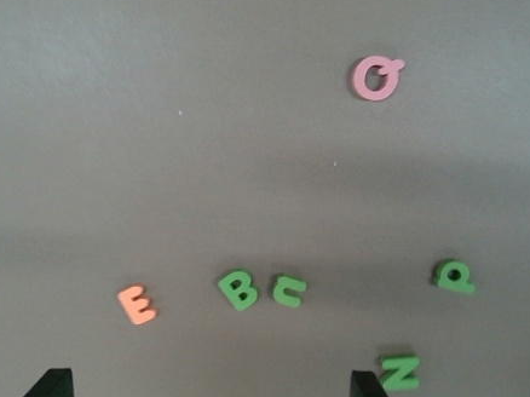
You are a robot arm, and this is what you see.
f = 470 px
1. Compared to 2 in, is the small green letter near x=241, y=293 wider? (Y/N)
N.
2. Can you estimate how far the orange letter near x=138, y=310 is from the small green letter near x=241, y=293, in inches? Roughly is fine.
3
